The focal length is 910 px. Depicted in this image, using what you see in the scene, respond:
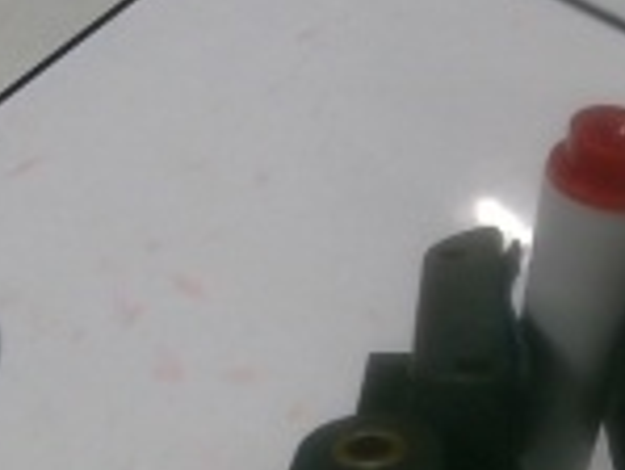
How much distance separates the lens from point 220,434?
0.192 metres

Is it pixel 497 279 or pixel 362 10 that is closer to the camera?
pixel 497 279

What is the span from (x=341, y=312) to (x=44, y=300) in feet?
0.245

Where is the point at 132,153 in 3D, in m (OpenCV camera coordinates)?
(-0.045, -0.021, 0.248)

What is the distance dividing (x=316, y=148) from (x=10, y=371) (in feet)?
0.284

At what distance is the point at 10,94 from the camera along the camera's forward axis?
27.7 centimetres

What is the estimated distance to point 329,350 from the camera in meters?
0.195

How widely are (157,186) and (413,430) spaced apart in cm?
17.2

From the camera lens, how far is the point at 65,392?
21.2 centimetres

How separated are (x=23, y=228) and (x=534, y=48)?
13.6 centimetres

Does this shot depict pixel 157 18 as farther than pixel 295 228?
Yes

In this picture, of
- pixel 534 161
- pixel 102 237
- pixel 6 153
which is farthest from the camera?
pixel 6 153

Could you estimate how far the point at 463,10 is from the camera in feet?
0.787

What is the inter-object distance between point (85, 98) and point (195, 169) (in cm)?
4.8

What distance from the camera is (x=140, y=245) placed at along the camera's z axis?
22.9 centimetres

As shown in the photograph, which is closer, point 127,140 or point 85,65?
point 127,140

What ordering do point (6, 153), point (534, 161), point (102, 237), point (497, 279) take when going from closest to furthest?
point (497, 279), point (534, 161), point (102, 237), point (6, 153)

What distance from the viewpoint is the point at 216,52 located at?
261mm

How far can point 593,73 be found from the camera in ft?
0.701

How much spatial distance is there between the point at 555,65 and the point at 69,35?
149 mm

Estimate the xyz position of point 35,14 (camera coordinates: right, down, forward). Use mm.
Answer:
(-82, -67, 302)

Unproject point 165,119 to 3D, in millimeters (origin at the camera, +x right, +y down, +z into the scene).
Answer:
(-37, -30, 251)

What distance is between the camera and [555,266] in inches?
3.35
